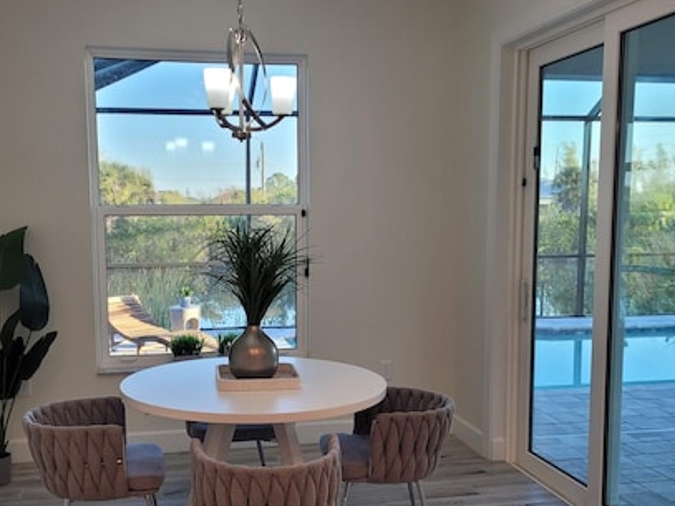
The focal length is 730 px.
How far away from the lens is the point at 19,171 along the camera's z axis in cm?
410

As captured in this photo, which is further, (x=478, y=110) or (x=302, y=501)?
(x=478, y=110)

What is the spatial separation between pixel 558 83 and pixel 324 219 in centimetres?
153

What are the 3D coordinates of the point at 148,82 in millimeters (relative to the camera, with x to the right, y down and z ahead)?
(-1106, -993, 4328)

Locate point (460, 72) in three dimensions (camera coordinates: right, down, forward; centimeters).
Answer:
(75, -111, 463)

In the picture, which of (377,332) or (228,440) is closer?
(228,440)

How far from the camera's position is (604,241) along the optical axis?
3.29 metres

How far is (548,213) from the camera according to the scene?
3.96 meters

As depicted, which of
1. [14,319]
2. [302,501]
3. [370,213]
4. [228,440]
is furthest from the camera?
[370,213]

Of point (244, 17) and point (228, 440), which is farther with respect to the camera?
point (244, 17)

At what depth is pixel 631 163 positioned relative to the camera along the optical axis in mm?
3189

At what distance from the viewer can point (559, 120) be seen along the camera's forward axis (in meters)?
3.86

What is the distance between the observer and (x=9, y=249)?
3814 mm

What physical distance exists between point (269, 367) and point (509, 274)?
5.94ft

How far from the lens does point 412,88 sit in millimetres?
4612

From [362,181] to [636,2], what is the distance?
74.8 inches

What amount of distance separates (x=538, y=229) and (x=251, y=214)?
1.68m

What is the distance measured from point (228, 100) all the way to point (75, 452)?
54.0 inches

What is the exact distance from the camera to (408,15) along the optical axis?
4589mm

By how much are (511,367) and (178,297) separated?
2.01 metres

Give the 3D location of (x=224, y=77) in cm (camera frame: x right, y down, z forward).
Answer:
(-40, -63, 266)

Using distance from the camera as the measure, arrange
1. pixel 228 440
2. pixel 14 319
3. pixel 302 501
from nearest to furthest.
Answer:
1. pixel 302 501
2. pixel 228 440
3. pixel 14 319

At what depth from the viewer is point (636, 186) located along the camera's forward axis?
3150mm
